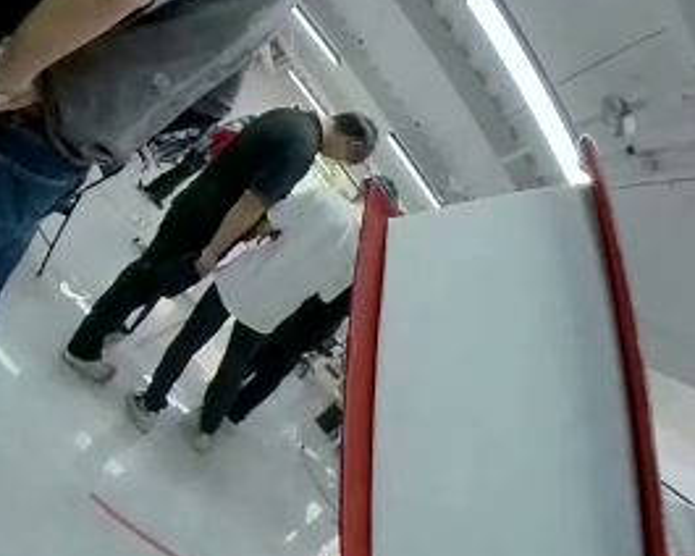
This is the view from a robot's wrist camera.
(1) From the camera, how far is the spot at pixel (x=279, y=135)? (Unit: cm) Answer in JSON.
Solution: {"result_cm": 178.4}
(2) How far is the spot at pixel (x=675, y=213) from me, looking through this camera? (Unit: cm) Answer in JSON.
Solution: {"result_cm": 185.3}
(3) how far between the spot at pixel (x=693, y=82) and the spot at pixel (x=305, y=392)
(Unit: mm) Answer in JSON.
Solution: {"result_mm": 4381}
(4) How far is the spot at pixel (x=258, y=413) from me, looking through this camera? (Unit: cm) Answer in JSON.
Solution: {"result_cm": 313.4}
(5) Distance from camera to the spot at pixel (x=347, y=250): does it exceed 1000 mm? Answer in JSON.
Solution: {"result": true}
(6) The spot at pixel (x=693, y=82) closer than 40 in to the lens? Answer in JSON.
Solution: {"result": false}
